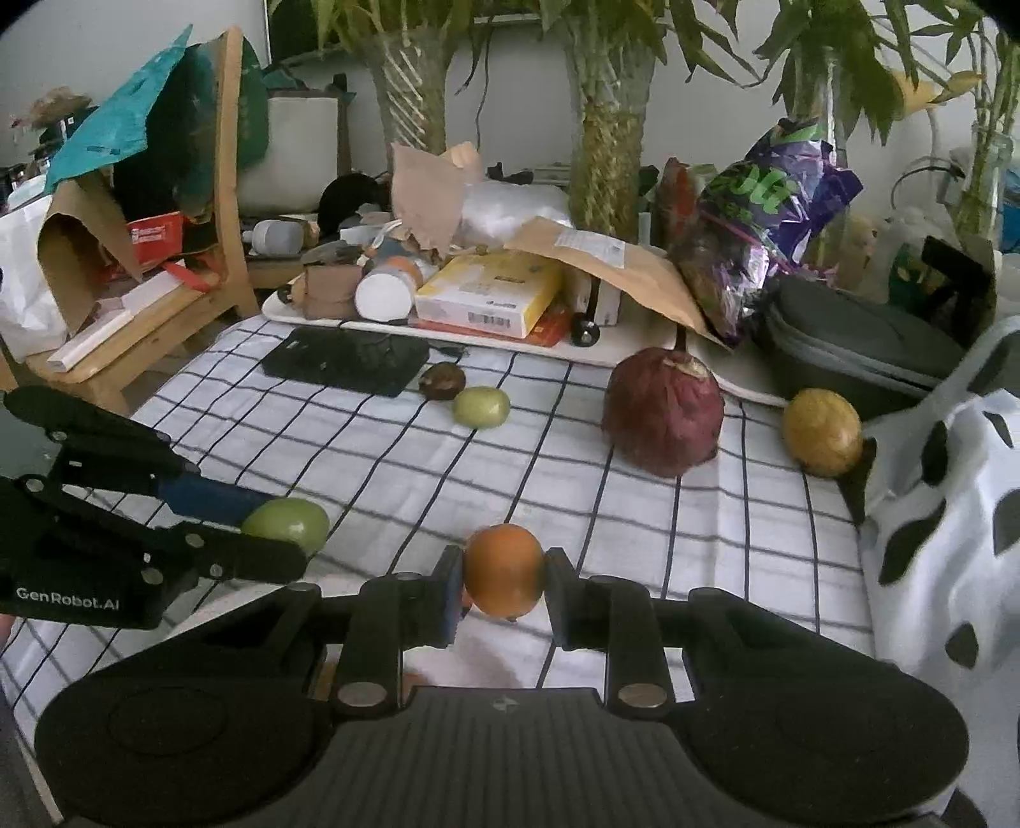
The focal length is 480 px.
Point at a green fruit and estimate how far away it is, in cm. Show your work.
Location: (479, 406)
Opposite edges: (452, 407), (510, 407)
Span in the image = 510 - 452 = 58 px
Actual span ≈ 3.8 cm
Depth = focal length * actual span / span in the image = 480 * 3.8 / 58 = 31.4 cm
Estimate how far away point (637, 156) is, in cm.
40.0
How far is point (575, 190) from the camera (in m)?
0.446
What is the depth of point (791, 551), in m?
0.238
